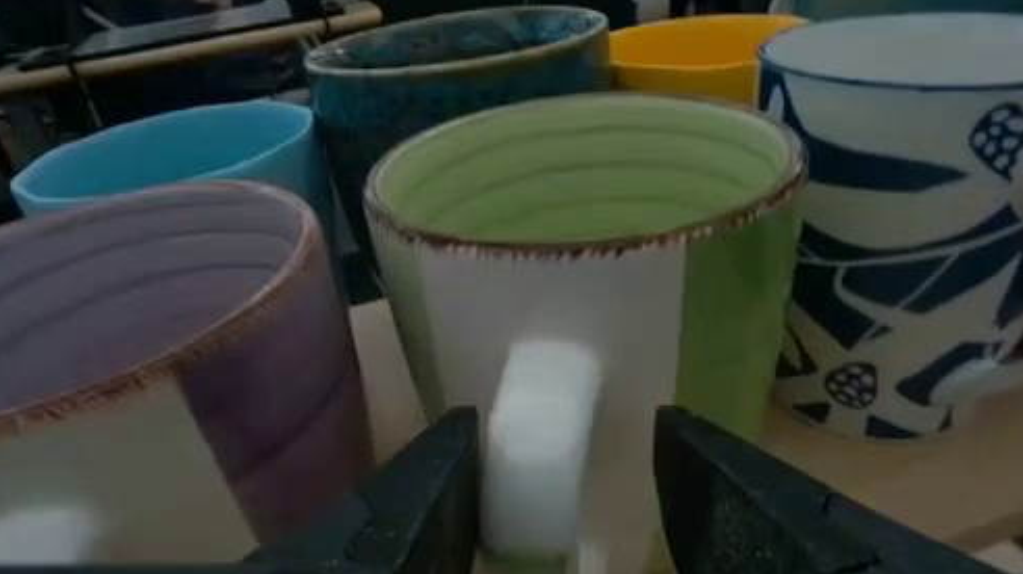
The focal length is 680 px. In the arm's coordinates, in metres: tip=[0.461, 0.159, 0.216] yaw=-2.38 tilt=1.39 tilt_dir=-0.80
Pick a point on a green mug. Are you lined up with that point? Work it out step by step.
Green mug: at (595, 300)
Where the gripper would land, going straight down: (575, 441)
Gap right in the picture: about 0.005 m
Gap up in the picture: about 0.018 m
Picture right, in the arm's axes = (cos(yaw), sin(yaw)) = (cos(-2.38), sin(-2.38)) = (-0.724, -0.690)
Picture up, in the arm's axes = (-sin(yaw), cos(yaw)) = (0.690, -0.724)
Move = gap right * picture right + gap up * picture up = 0.005 * (-0.724, -0.690) + 0.018 * (0.690, -0.724) = (0.009, -0.016) m
Target = tip + move = (0.461, 0.159) + (0.009, -0.016) = (0.470, 0.143) m
Length of the move = sqrt(0.009^2 + (-0.016)^2) = 0.018 m
Lined up (within 0.02 m)? 0.018 < 0.02, so yes
